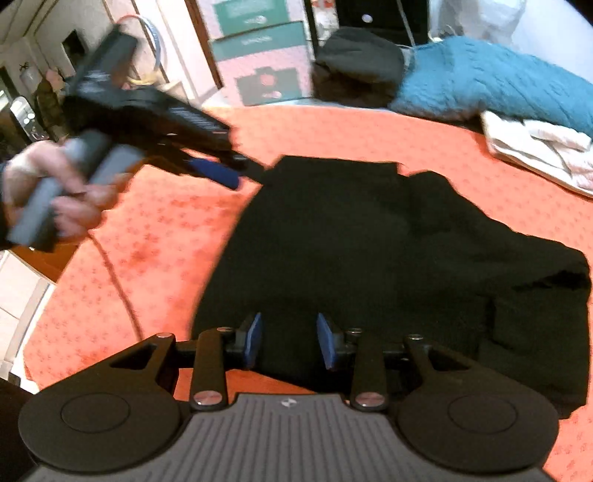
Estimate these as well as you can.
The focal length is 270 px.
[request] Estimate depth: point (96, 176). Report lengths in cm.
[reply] approximately 16.8 cm
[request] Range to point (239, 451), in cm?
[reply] approximately 4.0 cm
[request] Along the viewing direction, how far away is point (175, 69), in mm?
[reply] approximately 2232 mm
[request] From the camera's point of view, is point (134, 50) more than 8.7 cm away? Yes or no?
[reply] yes
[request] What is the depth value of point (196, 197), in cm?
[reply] approximately 34.1 cm
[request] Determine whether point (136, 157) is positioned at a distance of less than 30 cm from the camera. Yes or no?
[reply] yes
